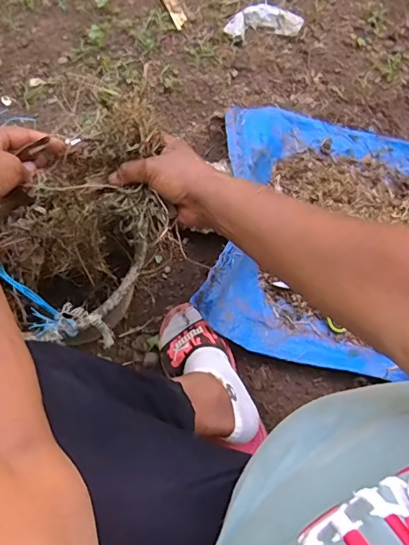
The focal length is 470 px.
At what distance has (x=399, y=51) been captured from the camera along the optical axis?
100.8cm

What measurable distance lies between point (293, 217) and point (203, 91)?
674mm

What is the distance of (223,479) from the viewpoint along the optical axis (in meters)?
0.369

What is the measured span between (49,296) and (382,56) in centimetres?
85.8

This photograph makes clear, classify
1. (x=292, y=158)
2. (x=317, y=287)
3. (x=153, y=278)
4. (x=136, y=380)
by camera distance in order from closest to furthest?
1. (x=317, y=287)
2. (x=136, y=380)
3. (x=153, y=278)
4. (x=292, y=158)

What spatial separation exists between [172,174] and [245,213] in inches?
3.69

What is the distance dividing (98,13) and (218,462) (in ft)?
3.322

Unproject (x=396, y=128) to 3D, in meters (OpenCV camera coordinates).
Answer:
(0.388, -0.291, 0.928)

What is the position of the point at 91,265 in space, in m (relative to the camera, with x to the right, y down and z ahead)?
(-0.143, -0.009, 0.596)

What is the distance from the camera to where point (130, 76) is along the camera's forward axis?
0.942 meters

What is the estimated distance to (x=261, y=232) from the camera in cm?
38.3

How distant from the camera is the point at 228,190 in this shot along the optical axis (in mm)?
421

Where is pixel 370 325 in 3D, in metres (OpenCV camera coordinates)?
(0.113, 0.036, 0.317)

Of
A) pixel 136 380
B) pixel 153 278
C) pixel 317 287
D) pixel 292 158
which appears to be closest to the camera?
pixel 317 287

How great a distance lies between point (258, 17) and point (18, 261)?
2.549 feet

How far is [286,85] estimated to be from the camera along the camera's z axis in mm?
969

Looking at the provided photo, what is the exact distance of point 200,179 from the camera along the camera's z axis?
44.2 cm

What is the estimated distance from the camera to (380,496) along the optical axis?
23.0cm

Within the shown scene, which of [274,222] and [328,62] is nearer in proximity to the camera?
[274,222]

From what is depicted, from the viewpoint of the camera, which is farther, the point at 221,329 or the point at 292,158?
the point at 292,158

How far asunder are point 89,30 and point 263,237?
2.756 feet

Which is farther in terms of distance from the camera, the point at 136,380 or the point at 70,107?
the point at 70,107

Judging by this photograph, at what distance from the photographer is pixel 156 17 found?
3.330 ft
